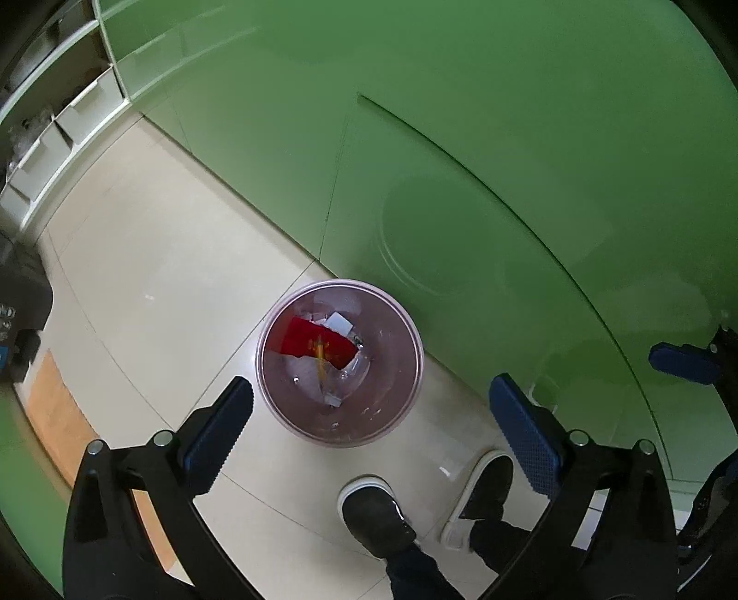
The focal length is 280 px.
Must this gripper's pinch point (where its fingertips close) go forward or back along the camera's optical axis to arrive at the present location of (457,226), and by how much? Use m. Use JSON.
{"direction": "forward", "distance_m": 0.074}

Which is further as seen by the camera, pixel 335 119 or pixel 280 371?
pixel 280 371

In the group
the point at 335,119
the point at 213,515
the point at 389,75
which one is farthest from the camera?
the point at 213,515

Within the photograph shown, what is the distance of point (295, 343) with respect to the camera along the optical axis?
17.49 inches

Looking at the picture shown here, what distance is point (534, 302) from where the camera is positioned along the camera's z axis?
20.9 cm

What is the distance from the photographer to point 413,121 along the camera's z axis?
14.8cm

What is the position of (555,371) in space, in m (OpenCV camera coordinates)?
(0.210, 0.081, 0.261)

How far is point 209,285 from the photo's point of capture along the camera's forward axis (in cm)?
49.8

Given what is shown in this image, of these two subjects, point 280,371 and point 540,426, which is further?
point 280,371

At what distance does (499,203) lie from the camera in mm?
159

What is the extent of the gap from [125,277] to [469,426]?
835 mm

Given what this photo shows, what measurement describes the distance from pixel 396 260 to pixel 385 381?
21.5 cm

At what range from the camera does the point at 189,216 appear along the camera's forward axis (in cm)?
51.2

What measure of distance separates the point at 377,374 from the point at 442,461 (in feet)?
0.90

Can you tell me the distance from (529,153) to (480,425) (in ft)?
1.97

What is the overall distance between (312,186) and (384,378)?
0.31 m

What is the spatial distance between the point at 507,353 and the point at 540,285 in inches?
5.78

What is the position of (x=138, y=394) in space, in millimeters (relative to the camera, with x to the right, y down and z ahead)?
(-475, 197, 416)

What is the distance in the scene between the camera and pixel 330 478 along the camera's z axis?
47.5 cm

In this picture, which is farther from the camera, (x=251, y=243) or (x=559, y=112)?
(x=251, y=243)

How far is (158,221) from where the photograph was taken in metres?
0.49

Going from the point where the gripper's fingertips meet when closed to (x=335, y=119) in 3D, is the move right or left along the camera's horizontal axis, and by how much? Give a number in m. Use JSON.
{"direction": "left", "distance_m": 0.026}

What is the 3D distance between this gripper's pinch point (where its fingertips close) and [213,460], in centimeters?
8.0

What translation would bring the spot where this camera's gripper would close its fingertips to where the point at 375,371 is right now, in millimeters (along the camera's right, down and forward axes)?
(12, 89, 345)

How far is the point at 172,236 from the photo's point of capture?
495 mm

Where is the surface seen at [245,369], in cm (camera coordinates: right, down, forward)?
(-23.1, 13.1, 48.4)

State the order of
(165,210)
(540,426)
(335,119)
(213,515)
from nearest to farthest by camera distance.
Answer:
(540,426)
(335,119)
(213,515)
(165,210)
